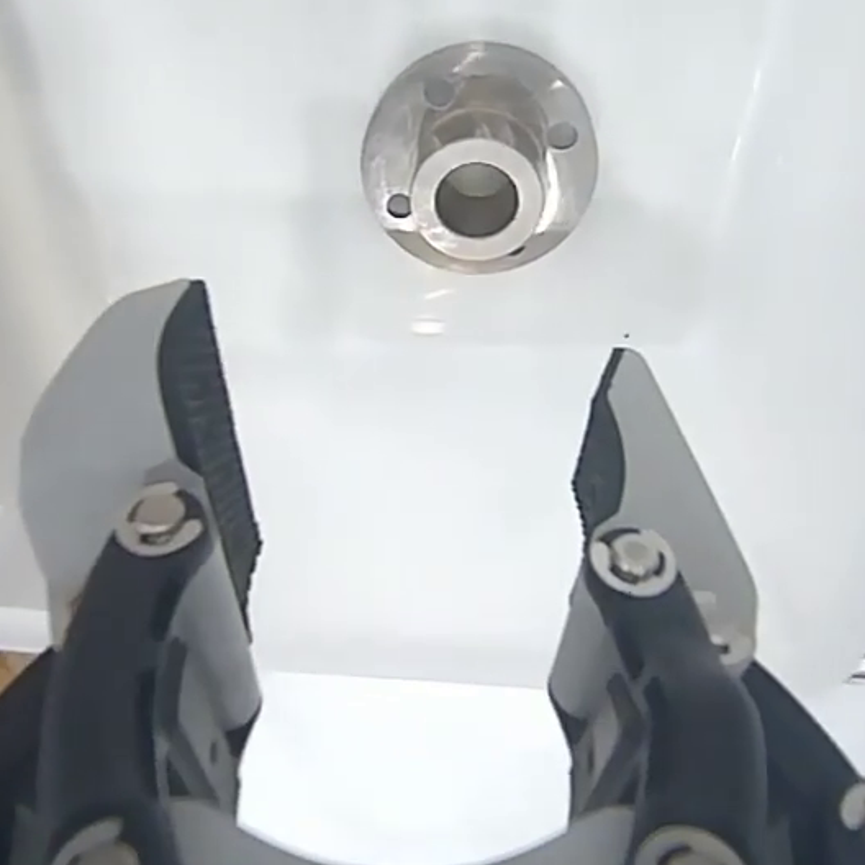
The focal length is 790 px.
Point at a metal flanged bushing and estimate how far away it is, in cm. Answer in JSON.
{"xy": [480, 159], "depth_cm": 16.8}
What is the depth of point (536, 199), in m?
0.172
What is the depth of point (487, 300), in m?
0.217
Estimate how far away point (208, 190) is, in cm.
20.2
